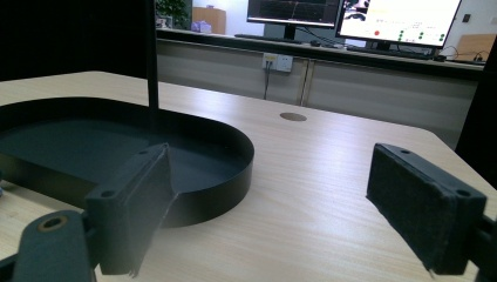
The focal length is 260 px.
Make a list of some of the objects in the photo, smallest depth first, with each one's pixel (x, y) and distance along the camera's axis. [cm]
1. black oval tray: [61, 149], 27.0 cm
2. white power outlet: [284, 62], 138.6 cm
3. white power outlet: [269, 58], 140.4 cm
4. computer monitor: [385, 22], 142.1 cm

